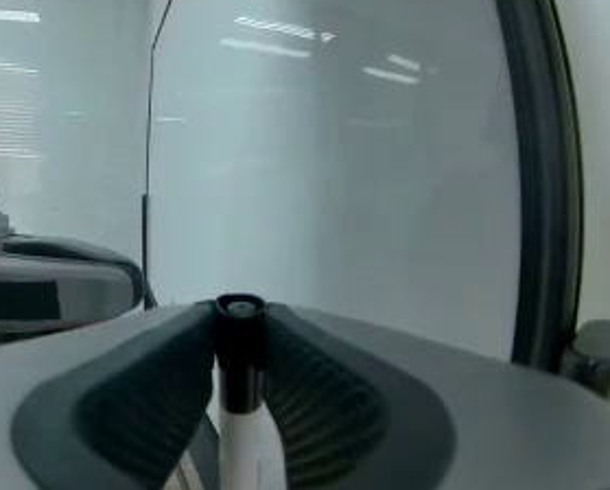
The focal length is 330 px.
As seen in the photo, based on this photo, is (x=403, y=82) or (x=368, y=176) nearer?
(x=403, y=82)

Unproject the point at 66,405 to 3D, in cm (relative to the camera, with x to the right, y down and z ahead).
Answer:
(-3.9, 3.1, 4.9)

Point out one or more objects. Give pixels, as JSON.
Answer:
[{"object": "whiteboard marker", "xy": [239, 427]}]

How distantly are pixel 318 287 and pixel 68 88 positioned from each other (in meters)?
1.46

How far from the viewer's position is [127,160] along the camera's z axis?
1277 millimetres

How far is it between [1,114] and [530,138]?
1.62m

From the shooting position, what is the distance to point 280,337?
102 millimetres

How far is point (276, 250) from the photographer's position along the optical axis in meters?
0.29

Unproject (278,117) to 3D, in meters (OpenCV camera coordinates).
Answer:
(-0.020, -0.107, 0.265)

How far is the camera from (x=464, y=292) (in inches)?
5.68

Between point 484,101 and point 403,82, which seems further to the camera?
point 403,82

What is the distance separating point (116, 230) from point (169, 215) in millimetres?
770

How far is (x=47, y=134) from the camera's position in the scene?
1.06 m

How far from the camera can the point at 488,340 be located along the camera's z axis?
0.446 ft

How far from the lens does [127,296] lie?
0.14 m

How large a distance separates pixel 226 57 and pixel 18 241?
32.3 centimetres

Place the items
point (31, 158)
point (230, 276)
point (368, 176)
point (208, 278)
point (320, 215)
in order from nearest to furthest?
point (368, 176), point (320, 215), point (230, 276), point (208, 278), point (31, 158)

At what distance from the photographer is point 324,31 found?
0.20m
